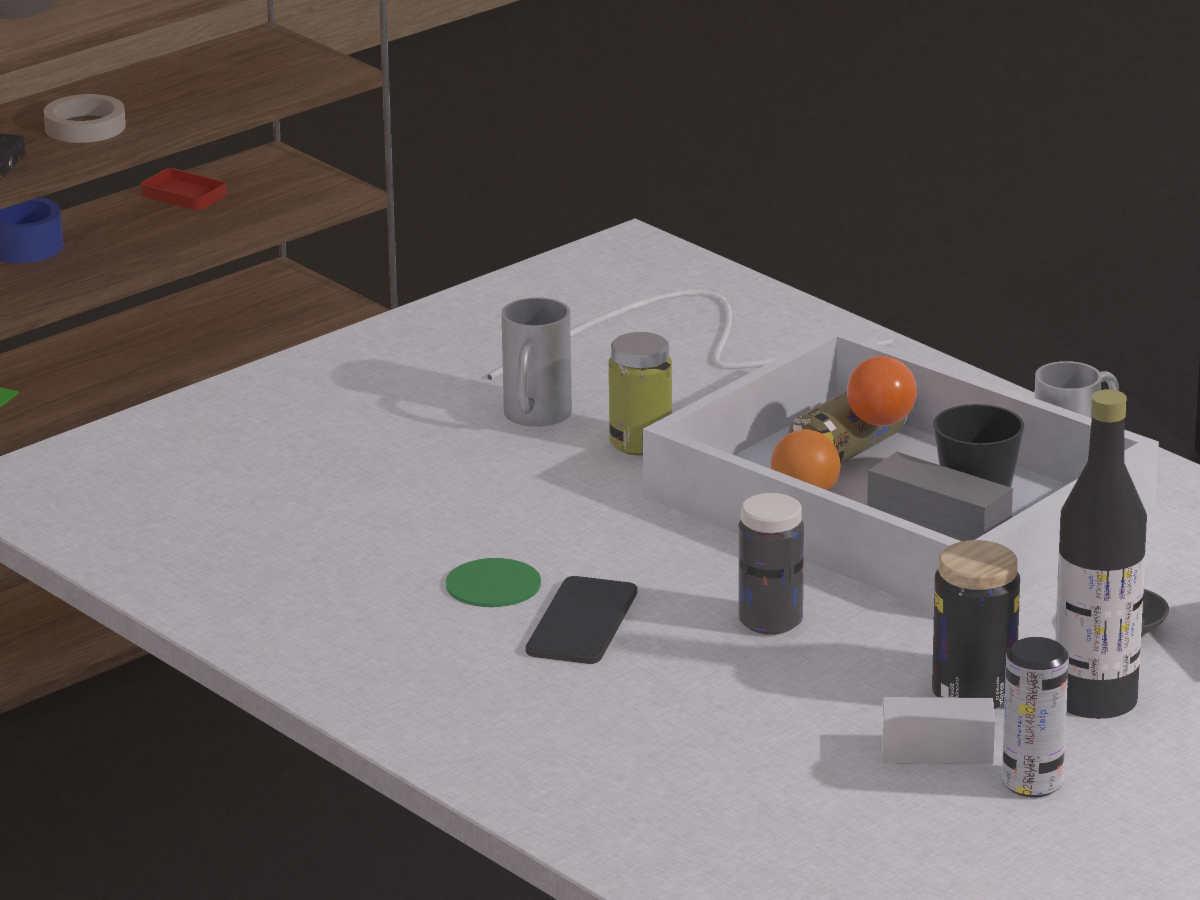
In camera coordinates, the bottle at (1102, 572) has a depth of 3.75 m.
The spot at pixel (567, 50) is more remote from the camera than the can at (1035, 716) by 3.73 m.
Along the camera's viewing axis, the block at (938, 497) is 4.09 m out.
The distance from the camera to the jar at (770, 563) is 3.92 m.
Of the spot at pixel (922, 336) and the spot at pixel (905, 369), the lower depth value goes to the spot at pixel (905, 369).
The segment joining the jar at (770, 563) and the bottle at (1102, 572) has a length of 0.33 m.
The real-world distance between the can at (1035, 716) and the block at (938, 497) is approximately 0.47 m.
